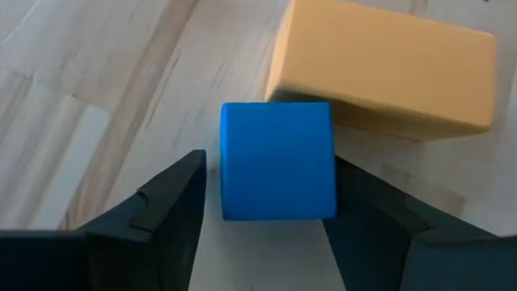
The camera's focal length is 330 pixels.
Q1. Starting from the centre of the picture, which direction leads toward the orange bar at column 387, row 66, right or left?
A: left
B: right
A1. B

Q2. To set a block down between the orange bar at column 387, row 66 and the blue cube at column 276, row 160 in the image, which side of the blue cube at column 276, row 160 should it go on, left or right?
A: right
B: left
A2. A

